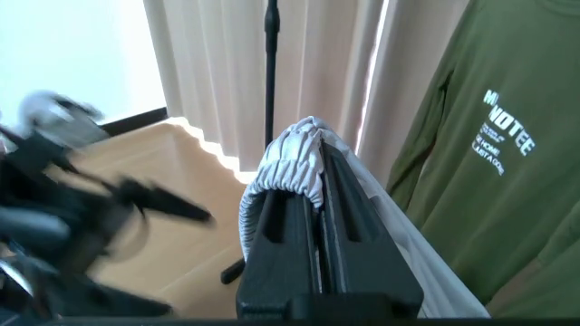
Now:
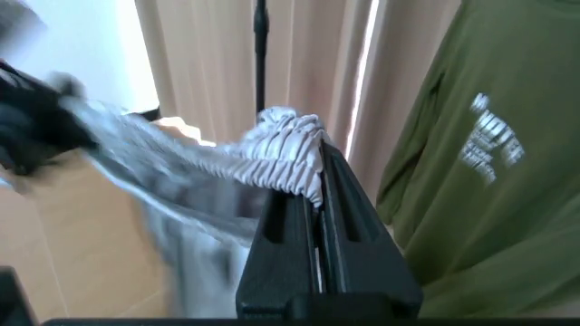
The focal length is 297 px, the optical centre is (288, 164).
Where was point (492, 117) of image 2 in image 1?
[501, 112]
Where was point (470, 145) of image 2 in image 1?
[479, 139]
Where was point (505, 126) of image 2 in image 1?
[513, 120]
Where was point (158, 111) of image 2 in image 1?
[164, 111]
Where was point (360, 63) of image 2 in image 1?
[371, 63]
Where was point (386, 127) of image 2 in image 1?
[395, 124]
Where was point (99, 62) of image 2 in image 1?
[110, 62]
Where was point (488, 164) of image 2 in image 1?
[495, 158]
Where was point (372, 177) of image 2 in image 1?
[382, 174]
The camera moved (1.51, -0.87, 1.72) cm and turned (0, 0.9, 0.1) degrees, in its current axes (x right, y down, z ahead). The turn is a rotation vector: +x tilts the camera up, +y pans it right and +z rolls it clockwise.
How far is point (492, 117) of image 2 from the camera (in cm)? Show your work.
Match in image 1: (501, 112)
Lens distortion: small
With the camera's turn undone = (501, 112) rotated by (0, -0.9, -0.1) degrees = (494, 112)
Shift in y = 112 - 117 = -5 px, too small to triangulate
Depth by eye ~ 36.8 cm
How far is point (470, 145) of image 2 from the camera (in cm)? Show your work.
Match in image 1: (479, 139)
Lens distortion: small
With the camera's turn undone = (479, 139) rotated by (0, -0.9, -0.1) degrees = (472, 139)
Shift in y = 139 - 145 = -6 px, too small to triangulate
Depth by eye ~ 40.2 cm
